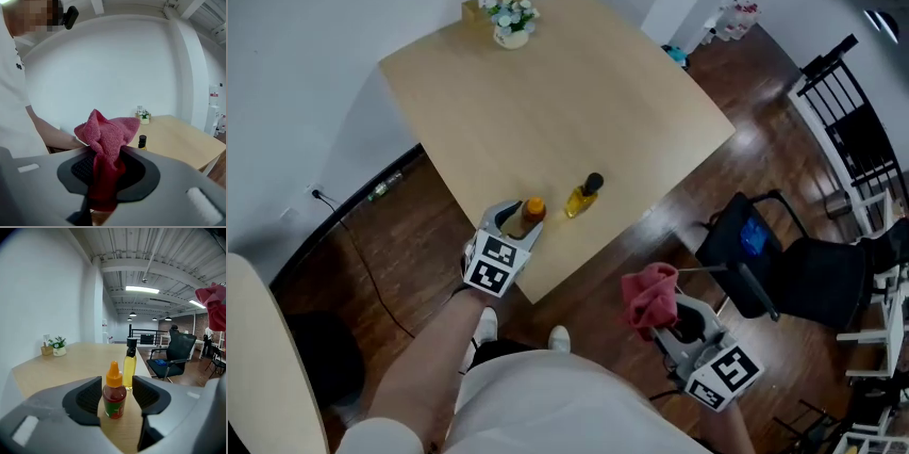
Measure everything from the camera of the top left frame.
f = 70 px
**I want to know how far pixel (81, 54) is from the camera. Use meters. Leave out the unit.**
0.993

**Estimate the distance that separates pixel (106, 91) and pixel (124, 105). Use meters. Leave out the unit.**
0.349

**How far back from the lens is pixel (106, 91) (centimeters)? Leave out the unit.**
113.3

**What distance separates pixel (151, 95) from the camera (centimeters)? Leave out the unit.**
111.0

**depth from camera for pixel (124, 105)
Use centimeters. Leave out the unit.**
117.2

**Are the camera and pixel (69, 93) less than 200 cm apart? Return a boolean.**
True

